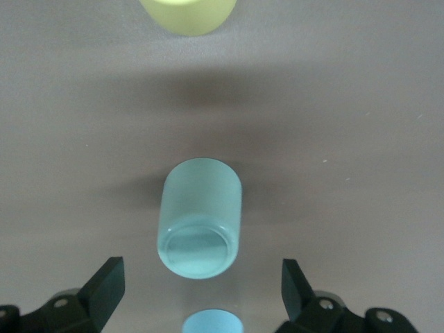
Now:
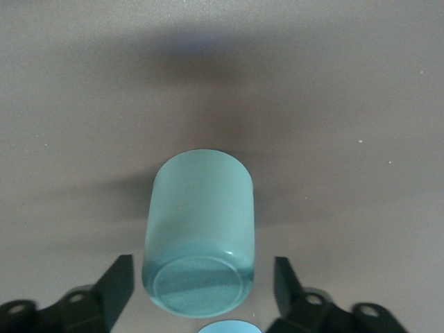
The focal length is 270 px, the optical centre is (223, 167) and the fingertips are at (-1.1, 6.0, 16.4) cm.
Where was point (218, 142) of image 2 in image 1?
[216, 153]
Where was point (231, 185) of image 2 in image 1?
[224, 184]
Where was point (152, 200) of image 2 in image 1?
[163, 192]
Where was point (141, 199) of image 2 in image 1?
[155, 193]
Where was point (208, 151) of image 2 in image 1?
[208, 159]
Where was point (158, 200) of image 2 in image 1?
[170, 191]
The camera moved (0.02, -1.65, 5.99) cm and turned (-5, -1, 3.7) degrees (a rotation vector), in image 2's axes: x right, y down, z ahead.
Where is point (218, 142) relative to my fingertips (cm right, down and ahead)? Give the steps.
Same point in image 1: (216, 153)
Lens distortion: small
Without the rotation = (216, 153) rotated by (5, 1, -3.7) degrees = (219, 130)
Parallax in y = 130 - 142 = -12 px
Pixels from centre = 130 - 167 = -37 px
Depth = (focal length × move down - pixels from centre × move ahead) / parallax = (270 × (-1.65) - (-37) × 5.99) / (-12) = (-445.5 - (-221.63)) / (-12) = -223.87 / (-12) = 18.7 cm
Right of the camera = (x - centre x) × depth / focal length = (218 - 223) × 18.7 / 270 = -0.3 cm
Down from the camera = (y - centre y) × depth / focal length = (142 - 167) × 18.7 / 270 = -1.7 cm
From the fingertips = (right, down, depth) - fingertips = (-0.3, -1.7, 18.7) - (-1.1, 6.0, 16.4) = (0.8, -7.7, 2.3) cm
Between the fingers? no
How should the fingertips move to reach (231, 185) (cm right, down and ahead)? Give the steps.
Same point in image 1: (224, 184)
Lens distortion: small
Without the rotation = (224, 184) rotated by (5, 1, -3.7) degrees = (229, 160)
Parallax in y = 160 - 185 = -25 px
Pixels from centre = 160 - 167 = -7 px
Depth = (focal length × move down - pixels from centre × move ahead) / parallax = (270 × (-1.65) - (-7) × 5.99) / (-25) = (-445.5 - (-41.93)) / (-25) = -403.57 / (-25) = 16.1 cm
Right of the camera = (x - centre x) × depth / focal length = (231 - 223) × 16.1 / 270 = 0.5 cm
Down from the camera = (y - centre y) × depth / focal length = (185 - 167) × 16.1 / 270 = 1.1 cm
From the fingertips = (right, down, depth) - fingertips = (0.5, 1.1, 16.1) - (-1.1, 6.0, 16.4) = (1.6, -4.9, -0.3) cm
Between the fingers? no
